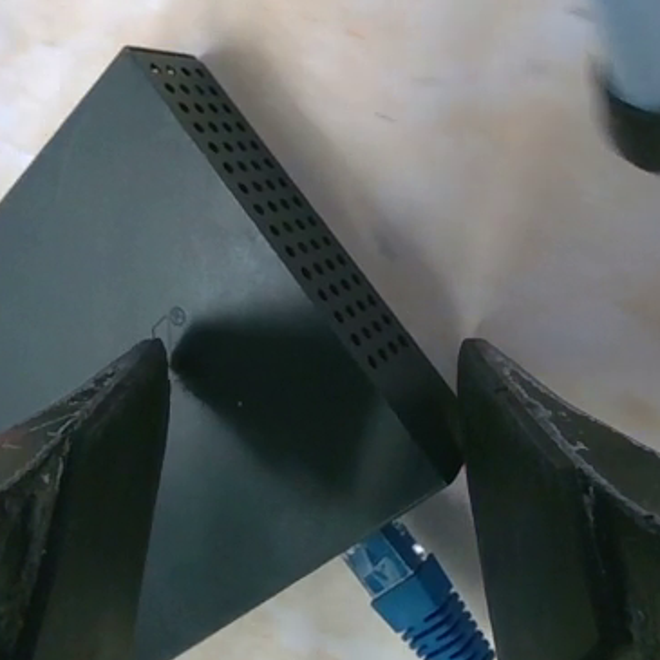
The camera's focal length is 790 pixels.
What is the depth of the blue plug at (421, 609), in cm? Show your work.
True span ~ 1.4 cm
Edge pixels: (392, 628), (453, 590)
Span in pixels = sqrt((453 - 392)**2 + (628 - 590)**2) = 72 px
Depth = focal length * true span / span in pixels = 790 * 1.4 / 72 = 15.4 cm
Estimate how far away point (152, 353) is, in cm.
13.3
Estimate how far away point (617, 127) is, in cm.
11.7
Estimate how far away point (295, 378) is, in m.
0.14
